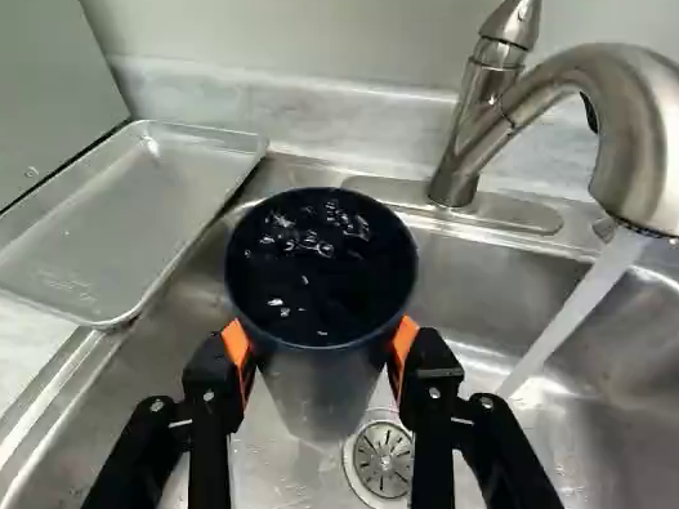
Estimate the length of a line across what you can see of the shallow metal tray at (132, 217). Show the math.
Real span ≈ 33.1 cm
Edge pixels: (21, 298), (249, 134)
Apparent span = √((249 − 21)² + (298 − 134)²) = 281 px
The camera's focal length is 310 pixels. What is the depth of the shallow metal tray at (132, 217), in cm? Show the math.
Distance = focal length × real span ÷ apparent span = 310 × 33.1 ÷ 281 = 36.5 cm
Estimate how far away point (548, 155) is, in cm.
38.3
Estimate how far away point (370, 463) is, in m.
0.398
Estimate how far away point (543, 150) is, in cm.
38.0
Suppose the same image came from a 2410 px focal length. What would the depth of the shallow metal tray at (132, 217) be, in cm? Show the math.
Distance = focal length × real span ÷ apparent span = 2410 × 33.1 ÷ 281 = 283.9 cm
